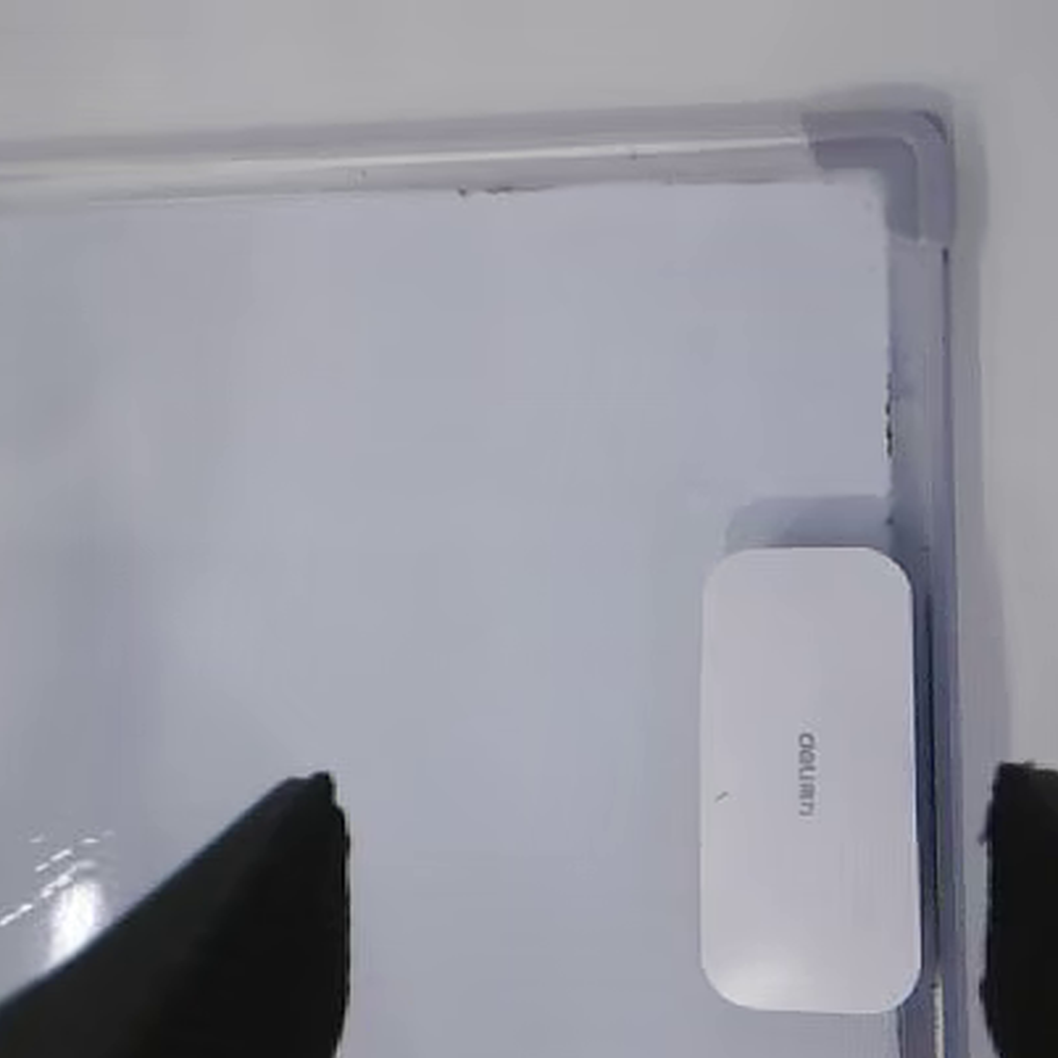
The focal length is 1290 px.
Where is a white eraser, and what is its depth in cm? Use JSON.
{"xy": [809, 735], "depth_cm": 36.7}
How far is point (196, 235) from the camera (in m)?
0.451
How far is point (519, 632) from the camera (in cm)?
41.4
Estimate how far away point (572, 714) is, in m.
0.408
